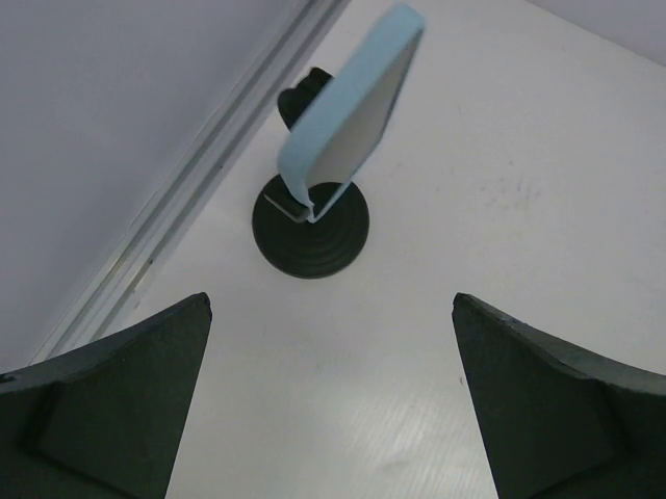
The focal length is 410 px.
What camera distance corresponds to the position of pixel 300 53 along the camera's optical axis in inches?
18.72

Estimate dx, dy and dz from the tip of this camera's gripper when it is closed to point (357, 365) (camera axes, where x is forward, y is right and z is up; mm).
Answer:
(220, 22, -82)

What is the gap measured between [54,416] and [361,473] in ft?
1.081

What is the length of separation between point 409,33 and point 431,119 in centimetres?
31.7

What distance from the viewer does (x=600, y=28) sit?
466 millimetres

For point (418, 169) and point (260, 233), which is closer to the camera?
point (260, 233)

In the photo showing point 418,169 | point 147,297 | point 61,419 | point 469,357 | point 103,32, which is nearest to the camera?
point 61,419

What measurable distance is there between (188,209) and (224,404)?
20.1 cm

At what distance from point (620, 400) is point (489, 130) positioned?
0.424 m

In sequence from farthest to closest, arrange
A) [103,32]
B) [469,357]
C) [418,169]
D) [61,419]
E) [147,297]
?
[418,169] → [147,297] → [103,32] → [469,357] → [61,419]

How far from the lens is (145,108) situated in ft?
1.217

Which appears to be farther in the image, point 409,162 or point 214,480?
point 409,162

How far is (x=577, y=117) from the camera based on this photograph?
1.457 feet

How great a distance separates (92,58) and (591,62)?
0.507 meters

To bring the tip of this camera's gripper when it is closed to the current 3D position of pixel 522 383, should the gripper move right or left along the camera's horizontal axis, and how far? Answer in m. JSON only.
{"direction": "right", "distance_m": 0.045}

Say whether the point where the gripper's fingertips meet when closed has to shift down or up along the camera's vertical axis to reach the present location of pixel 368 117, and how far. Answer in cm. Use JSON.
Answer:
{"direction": "up", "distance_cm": 7.7}

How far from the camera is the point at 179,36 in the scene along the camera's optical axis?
36.3 centimetres

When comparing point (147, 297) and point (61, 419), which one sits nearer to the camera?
point (61, 419)

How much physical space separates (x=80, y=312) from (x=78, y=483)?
390 millimetres

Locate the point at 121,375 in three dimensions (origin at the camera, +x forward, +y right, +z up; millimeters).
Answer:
(88, -46, -26)

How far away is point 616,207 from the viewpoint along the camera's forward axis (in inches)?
16.47

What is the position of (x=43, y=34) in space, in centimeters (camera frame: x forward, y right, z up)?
(25.3, -18.3, 13.9)

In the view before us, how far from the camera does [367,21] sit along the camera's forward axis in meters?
0.468

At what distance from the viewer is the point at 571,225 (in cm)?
41.2

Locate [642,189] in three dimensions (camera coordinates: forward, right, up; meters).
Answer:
(0.425, 0.324, 0.070)

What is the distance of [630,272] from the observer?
401mm

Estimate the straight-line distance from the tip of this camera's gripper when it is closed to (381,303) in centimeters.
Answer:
24.1
